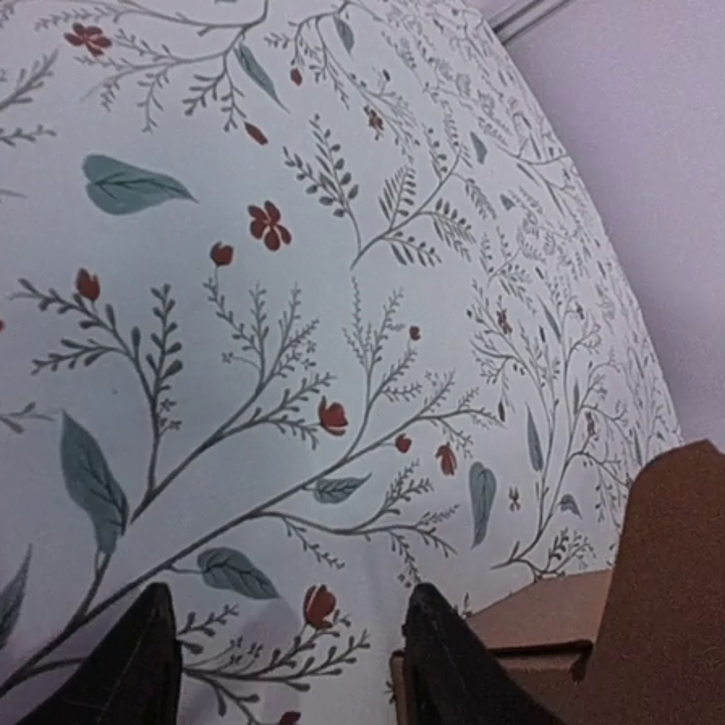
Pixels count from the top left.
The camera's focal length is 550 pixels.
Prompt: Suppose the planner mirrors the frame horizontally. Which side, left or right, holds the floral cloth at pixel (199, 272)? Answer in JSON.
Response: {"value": "right"}

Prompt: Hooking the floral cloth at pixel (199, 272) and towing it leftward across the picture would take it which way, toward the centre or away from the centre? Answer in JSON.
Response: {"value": "away from the centre"}

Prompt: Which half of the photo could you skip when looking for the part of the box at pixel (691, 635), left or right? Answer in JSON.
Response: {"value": "left"}

